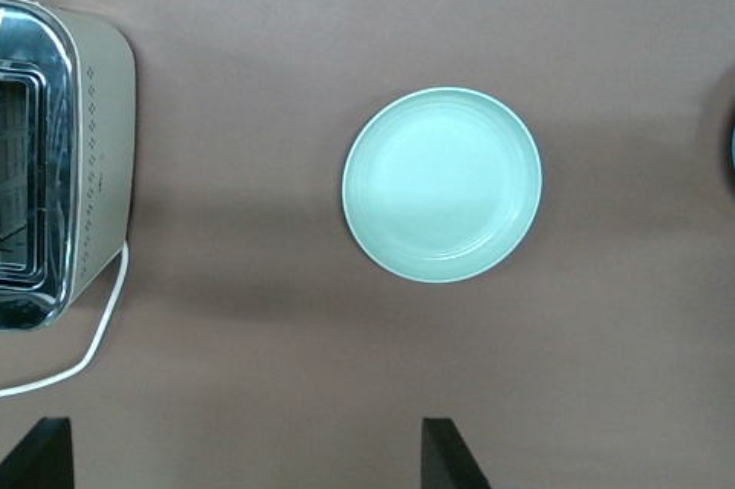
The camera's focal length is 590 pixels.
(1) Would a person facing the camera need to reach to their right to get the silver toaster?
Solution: yes
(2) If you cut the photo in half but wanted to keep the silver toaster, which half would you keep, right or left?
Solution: left
